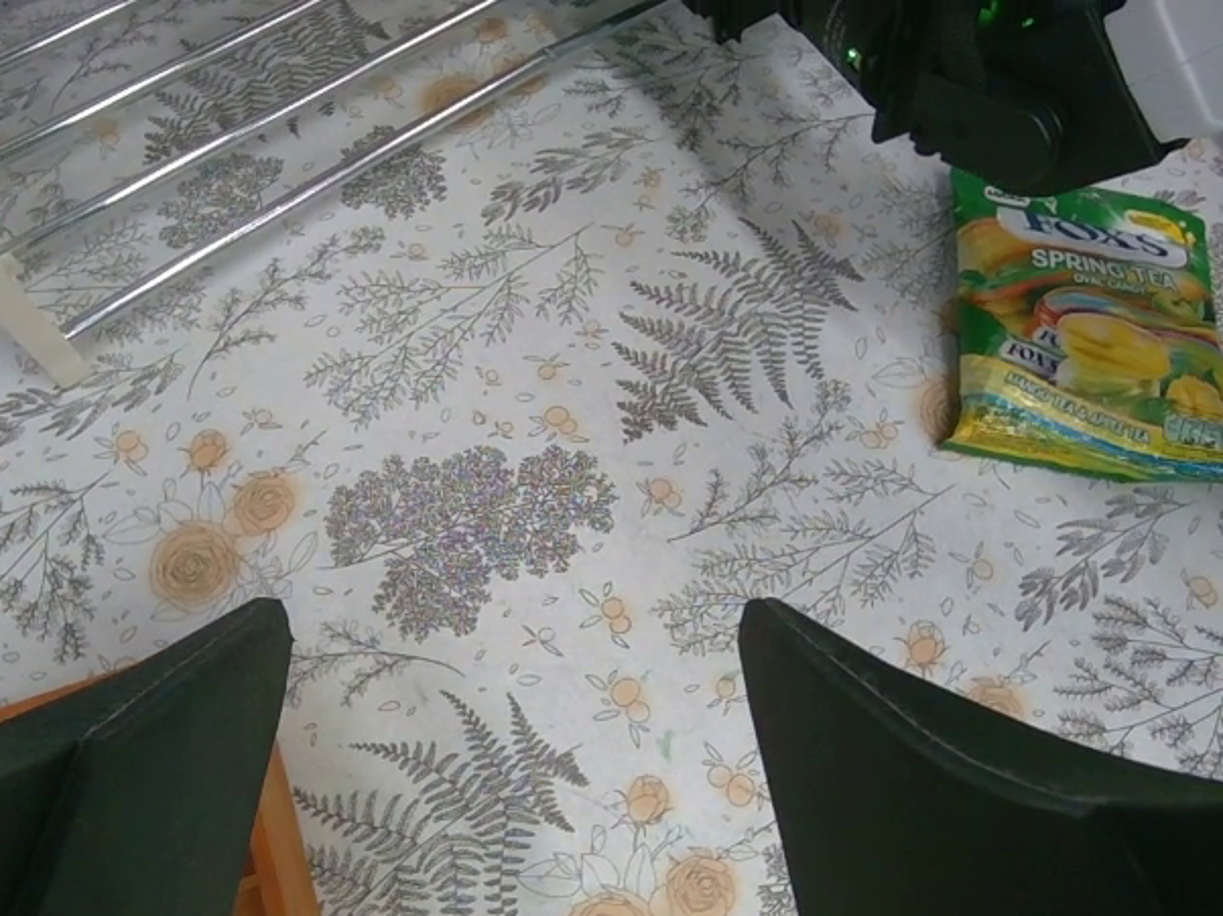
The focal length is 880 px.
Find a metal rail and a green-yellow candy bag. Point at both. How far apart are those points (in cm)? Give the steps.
Metal rail: at (261, 214), depth ~ 42.2 cm
Green-yellow candy bag: at (1100, 397), depth ~ 39.2 cm
Gap in the image plane ~ 40.0 cm
Depth gap = 42.2 - 39.2 = 3.0 cm
Distance = sqrt(gap in the image plane**2 + depth gap**2) = sqrt(40.0**2 + 3.0**2) = 40.1 cm
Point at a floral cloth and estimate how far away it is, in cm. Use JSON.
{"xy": [531, 411], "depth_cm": 41.7}
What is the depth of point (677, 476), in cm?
40.6
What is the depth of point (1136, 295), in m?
0.411
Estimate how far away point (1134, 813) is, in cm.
5.4
